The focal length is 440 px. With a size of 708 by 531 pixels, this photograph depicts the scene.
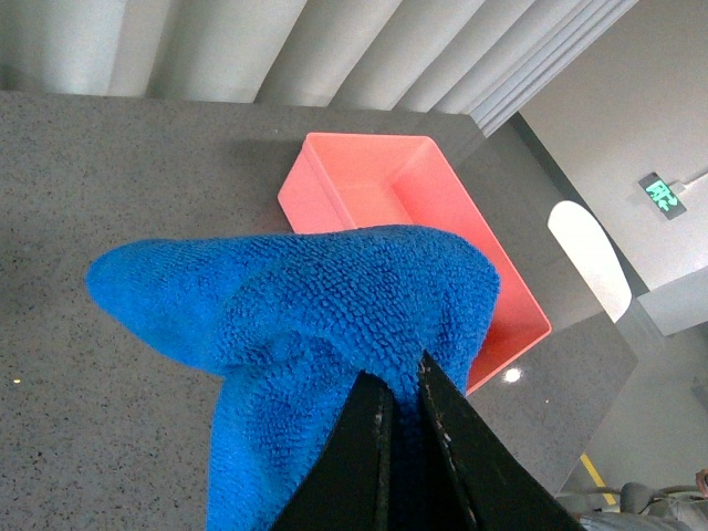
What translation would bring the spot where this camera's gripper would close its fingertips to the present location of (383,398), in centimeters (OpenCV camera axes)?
(-0.4, 0.1, -2.3)

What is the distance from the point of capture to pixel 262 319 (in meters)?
0.10

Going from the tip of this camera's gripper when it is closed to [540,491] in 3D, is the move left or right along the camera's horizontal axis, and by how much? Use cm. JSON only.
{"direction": "right", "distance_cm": 1.7}

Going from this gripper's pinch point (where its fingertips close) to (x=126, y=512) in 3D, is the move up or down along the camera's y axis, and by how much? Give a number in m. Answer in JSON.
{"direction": "down", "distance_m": 0.152}

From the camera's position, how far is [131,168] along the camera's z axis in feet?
1.54

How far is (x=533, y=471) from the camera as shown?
564 mm

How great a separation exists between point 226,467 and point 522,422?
57.8 cm

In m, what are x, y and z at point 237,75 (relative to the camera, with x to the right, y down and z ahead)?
(-0.153, -0.258, 0.576)

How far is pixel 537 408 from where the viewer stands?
25.14 inches

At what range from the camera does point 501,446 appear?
69 mm

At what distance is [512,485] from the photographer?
0.203ft

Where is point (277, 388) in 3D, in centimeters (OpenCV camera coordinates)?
(-1.8, 2.8, 10.6)

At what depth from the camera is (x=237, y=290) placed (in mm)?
115

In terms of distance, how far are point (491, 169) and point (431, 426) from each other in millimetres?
1035

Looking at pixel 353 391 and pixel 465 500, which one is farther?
pixel 353 391

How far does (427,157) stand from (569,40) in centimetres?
51.2

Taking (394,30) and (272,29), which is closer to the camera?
(272,29)

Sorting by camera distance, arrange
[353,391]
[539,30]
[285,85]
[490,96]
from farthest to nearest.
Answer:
[490,96] → [539,30] → [285,85] → [353,391]

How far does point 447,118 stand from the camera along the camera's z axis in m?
1.04

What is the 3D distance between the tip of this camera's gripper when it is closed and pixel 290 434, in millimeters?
29

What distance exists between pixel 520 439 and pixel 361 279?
57.7 centimetres

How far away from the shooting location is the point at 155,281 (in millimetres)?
136

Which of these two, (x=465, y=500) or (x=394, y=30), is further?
(x=394, y=30)

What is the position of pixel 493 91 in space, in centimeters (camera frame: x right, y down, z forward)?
(33.2, -42.9, 104.1)

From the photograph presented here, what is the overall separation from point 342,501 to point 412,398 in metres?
0.03

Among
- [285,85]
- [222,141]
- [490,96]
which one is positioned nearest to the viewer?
[222,141]

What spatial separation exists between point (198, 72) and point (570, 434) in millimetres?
719
